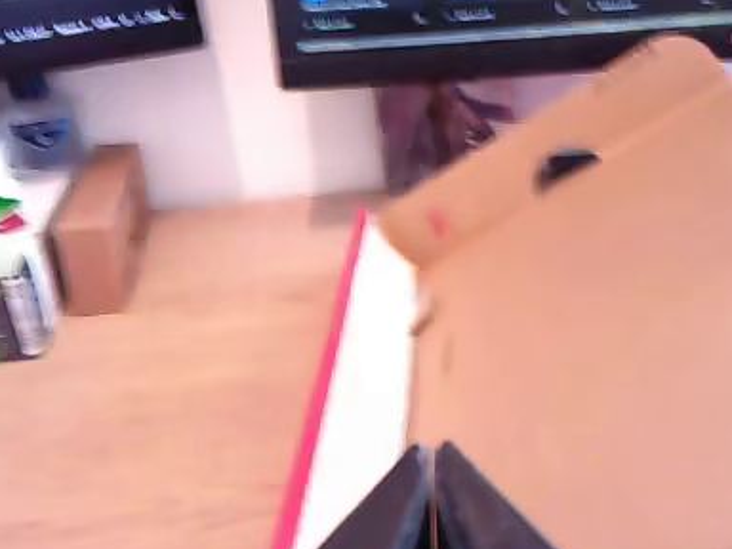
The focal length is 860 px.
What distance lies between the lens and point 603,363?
298 mm

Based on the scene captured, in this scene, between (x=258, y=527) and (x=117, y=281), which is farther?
(x=117, y=281)

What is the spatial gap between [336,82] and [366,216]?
0.11 metres

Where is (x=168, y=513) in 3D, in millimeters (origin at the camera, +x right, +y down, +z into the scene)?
(-79, 97, 351)

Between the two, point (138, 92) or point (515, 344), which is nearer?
point (515, 344)

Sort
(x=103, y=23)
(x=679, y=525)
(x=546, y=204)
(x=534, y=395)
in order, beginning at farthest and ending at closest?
(x=103, y=23)
(x=546, y=204)
(x=534, y=395)
(x=679, y=525)

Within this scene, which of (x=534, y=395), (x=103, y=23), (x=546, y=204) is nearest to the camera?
(x=534, y=395)

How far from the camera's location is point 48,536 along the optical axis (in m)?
0.35

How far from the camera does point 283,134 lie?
2.099 ft

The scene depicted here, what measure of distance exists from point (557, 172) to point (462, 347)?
0.13 m

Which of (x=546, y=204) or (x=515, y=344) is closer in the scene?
(x=515, y=344)

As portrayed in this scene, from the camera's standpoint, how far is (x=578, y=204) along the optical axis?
0.41 meters

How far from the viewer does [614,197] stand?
0.39 meters

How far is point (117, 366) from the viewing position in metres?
0.46

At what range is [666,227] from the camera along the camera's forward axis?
0.34 metres

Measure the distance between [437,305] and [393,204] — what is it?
8.6cm

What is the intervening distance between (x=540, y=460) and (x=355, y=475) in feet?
0.22

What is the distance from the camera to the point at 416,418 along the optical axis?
0.35m

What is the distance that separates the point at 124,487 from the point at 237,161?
32.8cm

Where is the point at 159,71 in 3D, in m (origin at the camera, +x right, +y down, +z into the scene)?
(-0.145, -0.143, 0.617)

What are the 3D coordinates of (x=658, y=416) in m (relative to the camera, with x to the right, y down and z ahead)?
(0.089, 0.043, 0.259)

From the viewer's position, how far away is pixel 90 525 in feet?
1.15

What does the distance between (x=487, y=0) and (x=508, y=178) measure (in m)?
0.11
